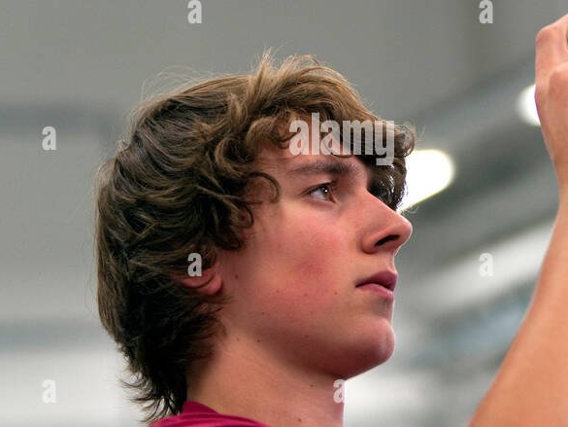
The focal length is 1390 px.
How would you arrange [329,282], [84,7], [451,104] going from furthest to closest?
[84,7], [451,104], [329,282]

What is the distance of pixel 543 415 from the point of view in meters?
1.12

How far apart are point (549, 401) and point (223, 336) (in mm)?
506

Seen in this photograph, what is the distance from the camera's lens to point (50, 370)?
932cm

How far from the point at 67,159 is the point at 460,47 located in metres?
2.47

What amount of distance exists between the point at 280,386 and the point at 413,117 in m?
6.18

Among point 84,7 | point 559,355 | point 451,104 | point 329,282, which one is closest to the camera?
point 559,355

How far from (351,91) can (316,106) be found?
0.09 m

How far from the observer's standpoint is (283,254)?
1505 mm

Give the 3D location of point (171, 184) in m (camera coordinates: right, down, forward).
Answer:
(-0.13, -0.03, 1.60)

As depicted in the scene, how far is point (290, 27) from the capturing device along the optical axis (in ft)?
25.9

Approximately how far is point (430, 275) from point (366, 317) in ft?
25.1

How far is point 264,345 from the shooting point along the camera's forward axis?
1504 mm

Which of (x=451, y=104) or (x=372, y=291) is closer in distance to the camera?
(x=372, y=291)

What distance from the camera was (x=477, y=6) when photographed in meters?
7.98

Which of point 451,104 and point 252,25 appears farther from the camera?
point 252,25

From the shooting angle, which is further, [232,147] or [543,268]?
[232,147]

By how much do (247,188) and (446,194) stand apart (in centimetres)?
704

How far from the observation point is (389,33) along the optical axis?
814cm

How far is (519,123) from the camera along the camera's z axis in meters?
7.60

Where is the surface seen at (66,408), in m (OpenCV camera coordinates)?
(-1.46, 1.30, 9.45)

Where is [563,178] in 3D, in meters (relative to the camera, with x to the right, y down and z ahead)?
(0.26, -0.03, 1.28)

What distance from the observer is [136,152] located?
1703 mm
